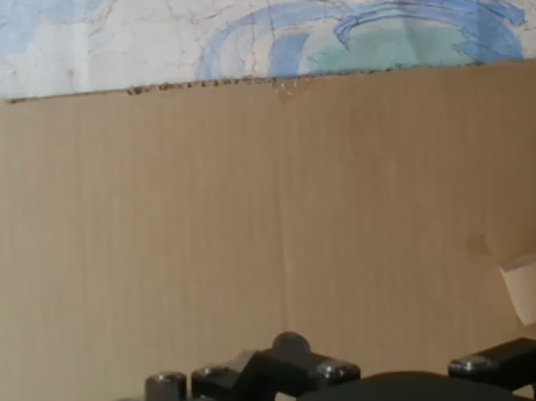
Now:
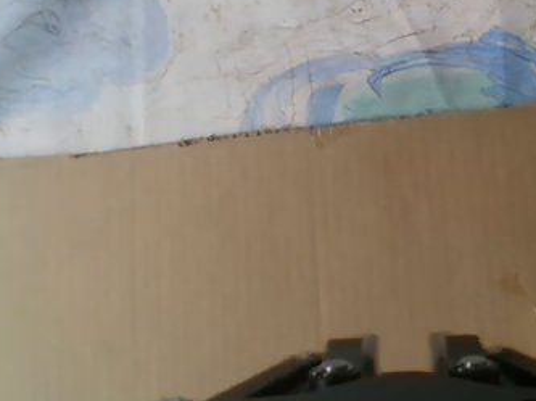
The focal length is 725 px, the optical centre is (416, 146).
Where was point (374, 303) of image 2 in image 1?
[340, 262]
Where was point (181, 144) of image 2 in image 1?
[130, 91]
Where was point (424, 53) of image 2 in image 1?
[394, 5]
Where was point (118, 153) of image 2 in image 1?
[60, 100]
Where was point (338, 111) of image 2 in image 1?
[303, 63]
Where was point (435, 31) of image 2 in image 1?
out of view
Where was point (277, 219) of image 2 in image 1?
[238, 175]
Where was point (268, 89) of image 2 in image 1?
[225, 35]
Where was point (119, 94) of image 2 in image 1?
[58, 33]
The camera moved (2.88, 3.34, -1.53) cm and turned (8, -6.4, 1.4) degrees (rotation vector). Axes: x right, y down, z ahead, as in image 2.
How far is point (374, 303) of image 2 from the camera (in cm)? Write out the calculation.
Same point in image 1: (340, 262)
Lens distortion: small
Without the rotation = (340, 262) rotated by (-8, 6.4, -1.4) degrees = (424, 369)
Shift in y = 369 - 303 = 66 px
Pixels from centre = 369 - 146 = 223 px
Depth = (focal length * move down - pixels from centre * move ahead) / shift = (725 * 3.34 - 223 * (-1.53)) / 66 = (2421.5 - (-341.19)) / 66 = 2762.69 / 66 = 41.9 cm
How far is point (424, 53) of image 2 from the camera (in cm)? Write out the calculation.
Same point in image 1: (394, 5)
Lens distortion: small
Without the rotation = (394, 5) rotated by (-8, 6.4, -1.4) degrees = (473, 107)
Shift in y = 107 - 53 = 54 px
Pixels from centre = 107 - 146 = -39 px
Depth = (focal length * move down - pixels from centre * move ahead) / shift = (725 * 3.34 - (-39) * (-1.53)) / 54 = (2421.5 - 59.67) / 54 = 2361.83 / 54 = 43.7 cm
